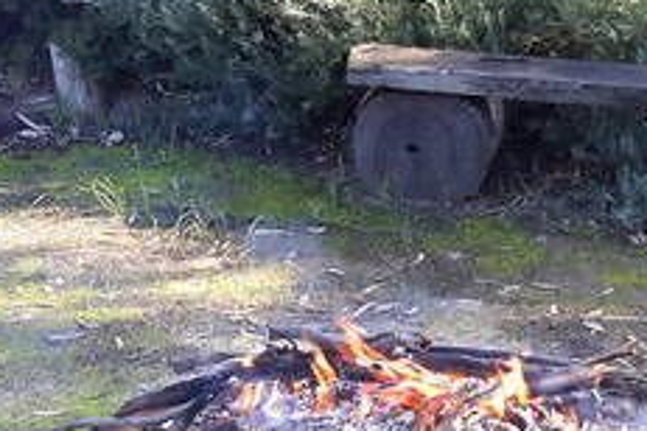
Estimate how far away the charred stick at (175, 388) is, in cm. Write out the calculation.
Opposite edges: (123, 416), (243, 359)
Real span: about 33.9 cm
Span in the image = sqrt((243 - 123)^2 + (416 - 359)^2) = 133 px
Focal length: about 1560 px
Distance from the camera = focal length * real span / span in the image = 1560 * 33.9 / 133 = 397.6 cm
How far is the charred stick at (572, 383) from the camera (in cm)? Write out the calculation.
Opposite edges: (529, 388), (605, 372)
Real span: about 20.1 cm
Span in the image = sqrt((605 - 529)^2 + (388 - 372)^2) = 78 px
Distance from the camera = focal length * real span / span in the image = 1560 * 20.1 / 78 = 402.0 cm
